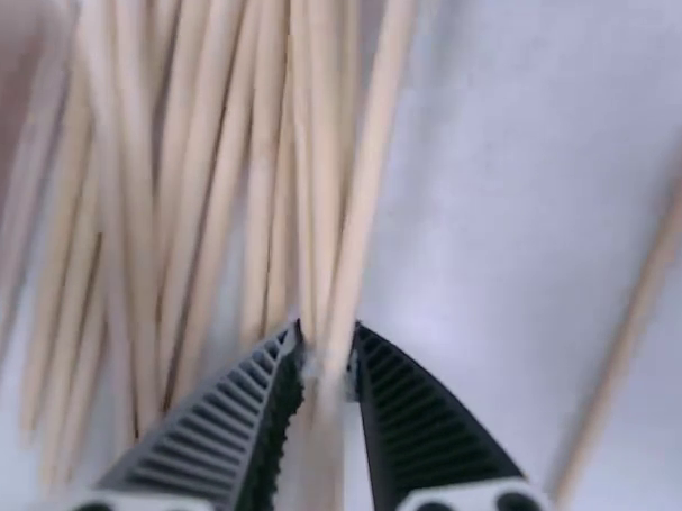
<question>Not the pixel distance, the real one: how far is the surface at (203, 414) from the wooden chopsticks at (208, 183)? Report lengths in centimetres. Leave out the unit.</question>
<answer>5.3</answer>
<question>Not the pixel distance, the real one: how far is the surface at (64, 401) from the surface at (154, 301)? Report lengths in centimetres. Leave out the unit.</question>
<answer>4.6</answer>
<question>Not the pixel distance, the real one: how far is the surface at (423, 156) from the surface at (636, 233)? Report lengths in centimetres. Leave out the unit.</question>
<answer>5.5</answer>
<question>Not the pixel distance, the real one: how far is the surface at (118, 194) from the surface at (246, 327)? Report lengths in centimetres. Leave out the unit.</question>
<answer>4.5</answer>
